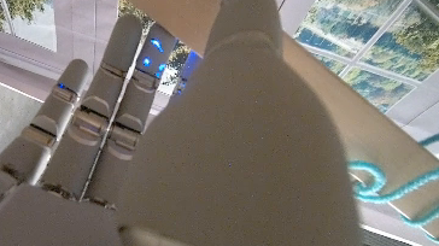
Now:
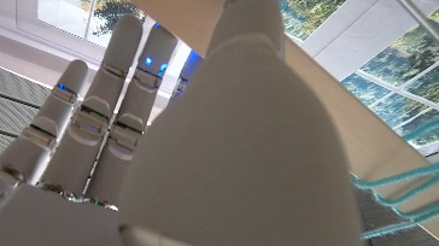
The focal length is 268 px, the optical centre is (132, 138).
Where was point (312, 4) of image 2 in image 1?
[432, 38]
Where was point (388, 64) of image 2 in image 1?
out of view
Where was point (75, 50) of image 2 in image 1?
hidden
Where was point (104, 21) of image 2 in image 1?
[174, 71]
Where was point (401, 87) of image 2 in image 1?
out of view
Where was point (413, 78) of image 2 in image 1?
out of view
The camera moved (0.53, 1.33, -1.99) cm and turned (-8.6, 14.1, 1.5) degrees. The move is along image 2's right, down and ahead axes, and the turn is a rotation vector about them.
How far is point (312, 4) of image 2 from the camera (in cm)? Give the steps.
Same point in image 1: (432, 38)
Lens distortion: small, but non-square pixels can throw off triangulation
Estimated depth ≈ 51.4 cm
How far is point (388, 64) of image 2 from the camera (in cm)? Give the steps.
Same point in image 1: out of view, so can't triangulate
Estimated depth ≈ 58.7 cm
